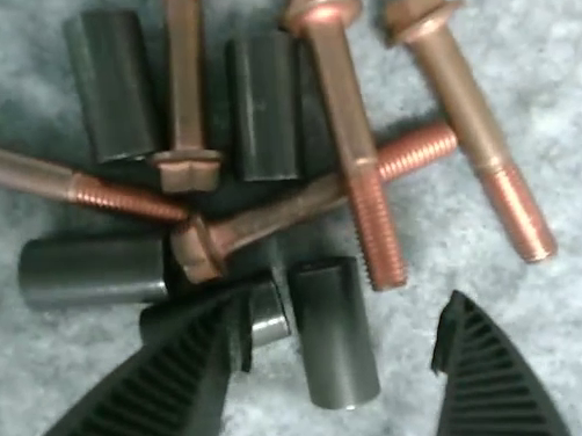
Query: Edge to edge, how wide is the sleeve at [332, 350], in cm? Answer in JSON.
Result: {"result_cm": 1.7}
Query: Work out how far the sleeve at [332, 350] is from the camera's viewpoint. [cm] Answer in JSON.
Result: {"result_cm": 12.4}
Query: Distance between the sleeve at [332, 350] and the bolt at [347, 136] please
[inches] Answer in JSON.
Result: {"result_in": 2.0}
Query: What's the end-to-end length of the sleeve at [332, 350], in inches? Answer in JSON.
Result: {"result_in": 1.4}
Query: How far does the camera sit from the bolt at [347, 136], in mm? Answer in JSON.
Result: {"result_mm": 118}
